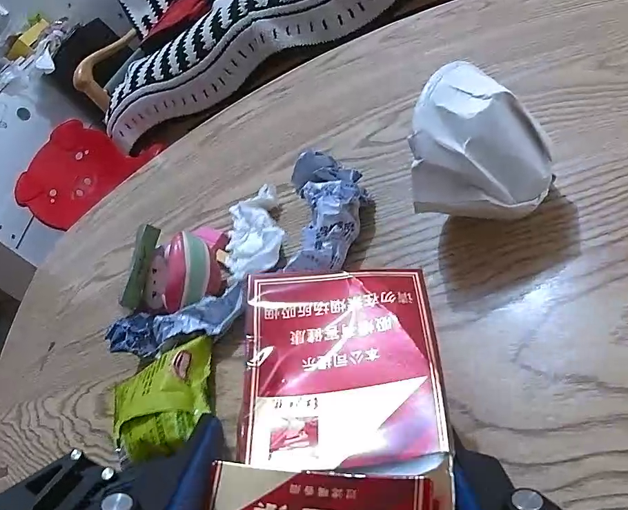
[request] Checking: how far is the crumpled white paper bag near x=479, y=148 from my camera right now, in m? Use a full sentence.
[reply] The distance between the lens and the crumpled white paper bag near x=479, y=148 is 0.157 m.
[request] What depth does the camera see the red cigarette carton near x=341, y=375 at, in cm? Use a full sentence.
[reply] From the lens, the red cigarette carton near x=341, y=375 is about 11.2 cm away.
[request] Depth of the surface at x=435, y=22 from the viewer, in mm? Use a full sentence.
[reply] From where the picture was taken, the surface at x=435, y=22 is about 365 mm away.
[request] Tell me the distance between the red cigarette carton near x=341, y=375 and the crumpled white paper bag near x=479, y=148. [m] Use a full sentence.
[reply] The Euclidean distance from the red cigarette carton near x=341, y=375 to the crumpled white paper bag near x=479, y=148 measures 0.106 m.
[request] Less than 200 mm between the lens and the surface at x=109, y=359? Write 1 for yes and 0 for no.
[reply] 0
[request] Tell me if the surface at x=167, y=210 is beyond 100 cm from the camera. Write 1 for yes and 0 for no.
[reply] 0
